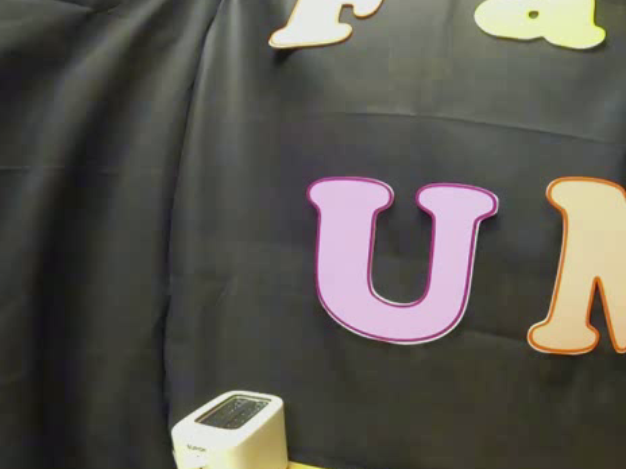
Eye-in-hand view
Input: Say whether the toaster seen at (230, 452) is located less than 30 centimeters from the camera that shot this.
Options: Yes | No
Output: No
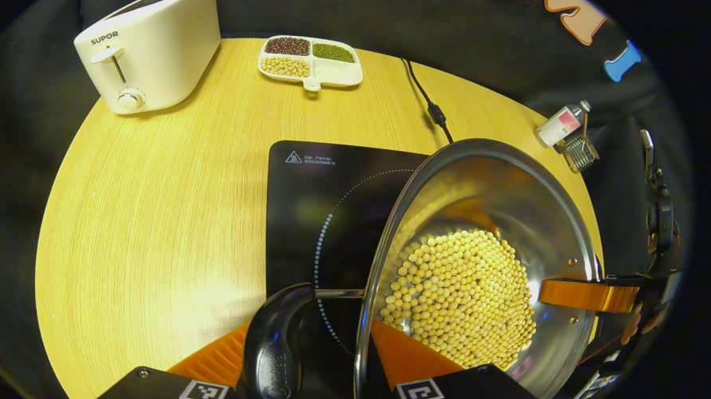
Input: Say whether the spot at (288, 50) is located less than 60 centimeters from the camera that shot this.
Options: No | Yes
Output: Yes
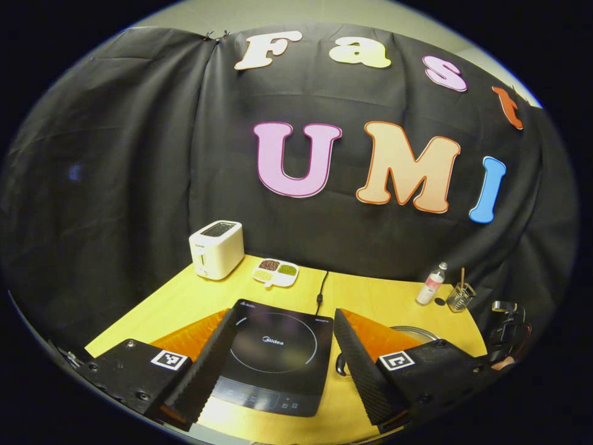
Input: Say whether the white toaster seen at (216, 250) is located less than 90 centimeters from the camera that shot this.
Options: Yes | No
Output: Yes
